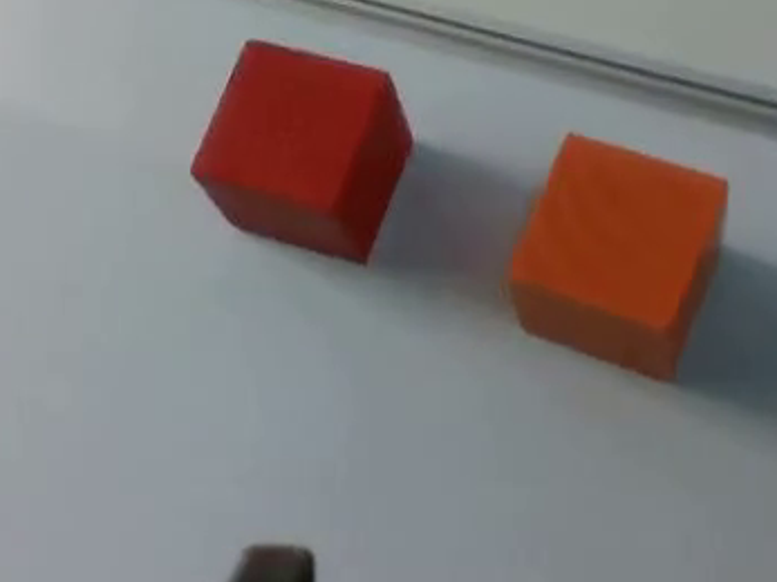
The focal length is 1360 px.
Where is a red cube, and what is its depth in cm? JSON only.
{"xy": [307, 142], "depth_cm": 41.4}
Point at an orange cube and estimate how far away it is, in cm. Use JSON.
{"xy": [616, 256], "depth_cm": 38.0}
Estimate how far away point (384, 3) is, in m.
0.49
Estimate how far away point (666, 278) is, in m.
0.38
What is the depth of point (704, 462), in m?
0.41
